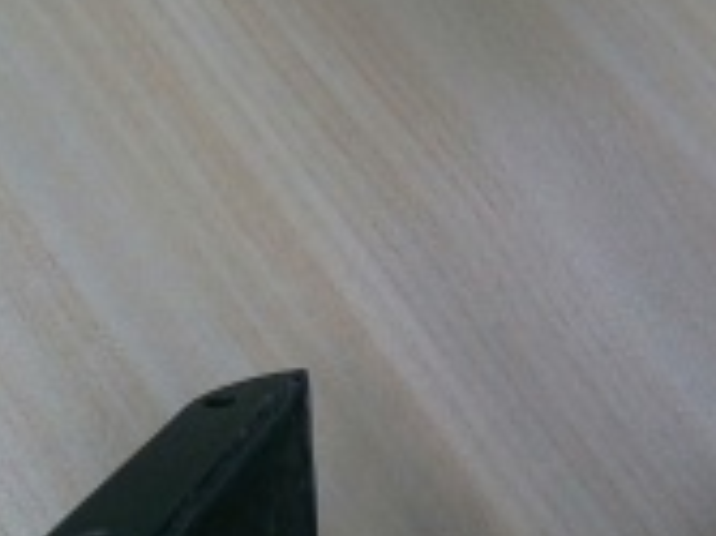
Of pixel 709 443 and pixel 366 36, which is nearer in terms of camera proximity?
pixel 709 443

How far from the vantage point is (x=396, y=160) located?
14.0cm

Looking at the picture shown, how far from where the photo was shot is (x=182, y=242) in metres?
0.137

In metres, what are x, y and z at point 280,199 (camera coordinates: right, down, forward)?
(-0.010, -0.009, 0.139)

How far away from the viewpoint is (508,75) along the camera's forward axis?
145 mm

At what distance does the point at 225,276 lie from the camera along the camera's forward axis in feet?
0.444

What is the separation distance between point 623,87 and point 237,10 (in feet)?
0.194

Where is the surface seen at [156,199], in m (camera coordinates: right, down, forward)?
(-0.027, -0.009, 0.139)

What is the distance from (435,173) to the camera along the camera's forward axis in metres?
0.140

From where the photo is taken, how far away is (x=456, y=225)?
0.449 feet

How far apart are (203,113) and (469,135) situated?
0.038 m

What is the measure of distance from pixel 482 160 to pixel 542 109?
0.042 ft

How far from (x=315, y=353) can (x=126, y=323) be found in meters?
0.025

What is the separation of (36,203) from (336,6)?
5.2 cm

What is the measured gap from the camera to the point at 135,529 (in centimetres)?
6.7

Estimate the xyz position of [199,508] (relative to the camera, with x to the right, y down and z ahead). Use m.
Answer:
(-0.011, 0.018, 0.070)

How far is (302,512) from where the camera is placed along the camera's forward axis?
9.2cm

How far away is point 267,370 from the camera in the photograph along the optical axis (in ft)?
0.429

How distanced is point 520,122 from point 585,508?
0.059 metres
